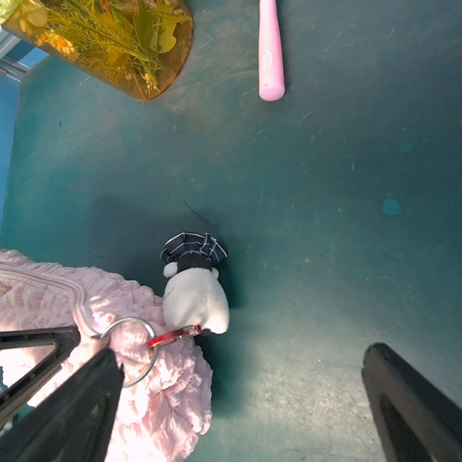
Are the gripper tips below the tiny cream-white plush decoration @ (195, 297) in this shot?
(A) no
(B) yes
B
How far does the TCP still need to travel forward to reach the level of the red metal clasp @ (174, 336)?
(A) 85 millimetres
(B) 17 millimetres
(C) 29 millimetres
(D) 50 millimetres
A
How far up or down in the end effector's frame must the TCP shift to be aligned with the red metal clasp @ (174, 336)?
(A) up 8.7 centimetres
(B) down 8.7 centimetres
B
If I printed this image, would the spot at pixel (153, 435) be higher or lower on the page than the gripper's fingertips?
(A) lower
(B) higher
A
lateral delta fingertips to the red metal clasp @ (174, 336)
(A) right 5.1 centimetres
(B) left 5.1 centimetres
B
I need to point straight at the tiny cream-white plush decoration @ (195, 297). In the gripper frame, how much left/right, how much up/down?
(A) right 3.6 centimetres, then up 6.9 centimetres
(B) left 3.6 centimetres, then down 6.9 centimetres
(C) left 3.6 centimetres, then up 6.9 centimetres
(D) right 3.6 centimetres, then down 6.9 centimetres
B
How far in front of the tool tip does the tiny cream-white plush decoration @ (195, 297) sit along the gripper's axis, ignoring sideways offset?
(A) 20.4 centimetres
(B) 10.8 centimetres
B
